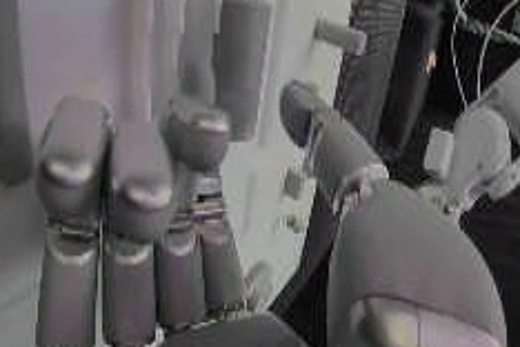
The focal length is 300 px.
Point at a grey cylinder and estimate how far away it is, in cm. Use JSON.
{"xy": [241, 43], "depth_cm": 13.5}
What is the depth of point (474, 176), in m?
0.323
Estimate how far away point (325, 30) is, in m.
0.233
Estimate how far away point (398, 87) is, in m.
1.301
